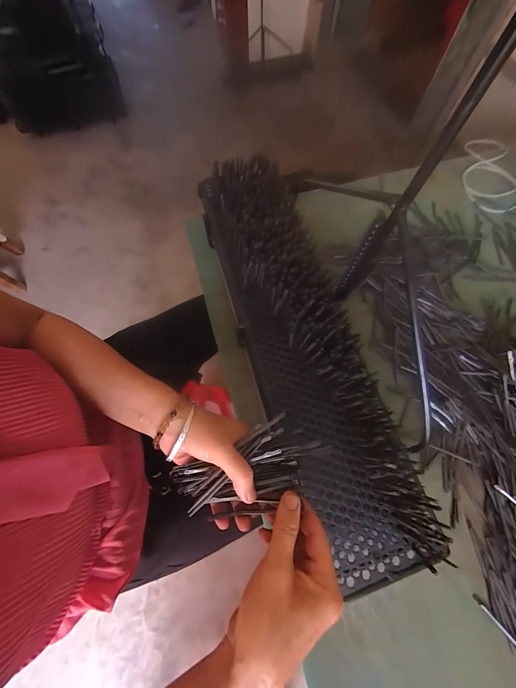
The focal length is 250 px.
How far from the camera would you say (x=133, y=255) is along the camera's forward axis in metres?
1.336

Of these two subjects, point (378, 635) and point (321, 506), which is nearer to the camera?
point (321, 506)

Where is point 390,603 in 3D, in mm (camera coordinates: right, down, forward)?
(165, 322, 315)

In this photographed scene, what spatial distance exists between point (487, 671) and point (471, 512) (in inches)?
6.12

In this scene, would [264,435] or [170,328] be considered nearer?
[264,435]

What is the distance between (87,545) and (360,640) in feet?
1.077

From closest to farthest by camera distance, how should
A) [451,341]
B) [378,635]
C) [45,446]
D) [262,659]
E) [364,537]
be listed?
1. [262,659]
2. [45,446]
3. [364,537]
4. [378,635]
5. [451,341]

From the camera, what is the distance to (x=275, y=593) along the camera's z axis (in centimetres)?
18.2

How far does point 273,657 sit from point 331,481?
14.4 centimetres

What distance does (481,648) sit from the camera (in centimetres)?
29.6

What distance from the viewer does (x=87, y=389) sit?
0.893 ft

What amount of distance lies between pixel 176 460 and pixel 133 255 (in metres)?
1.356

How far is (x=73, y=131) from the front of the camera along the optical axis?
170.9 centimetres

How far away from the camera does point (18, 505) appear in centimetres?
18.2

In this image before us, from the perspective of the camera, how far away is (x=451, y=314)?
45.3cm

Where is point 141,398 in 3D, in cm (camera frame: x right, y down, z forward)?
(-12.0, 5.6, 26.3)

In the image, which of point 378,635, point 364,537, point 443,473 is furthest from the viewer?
point 443,473

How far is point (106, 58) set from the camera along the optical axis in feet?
4.983

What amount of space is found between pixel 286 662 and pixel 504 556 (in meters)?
0.338

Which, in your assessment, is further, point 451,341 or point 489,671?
point 451,341

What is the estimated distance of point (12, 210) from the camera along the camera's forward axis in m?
1.436

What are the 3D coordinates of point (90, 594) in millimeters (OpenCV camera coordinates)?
(-193, 287, 291)

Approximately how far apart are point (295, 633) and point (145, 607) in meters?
0.935
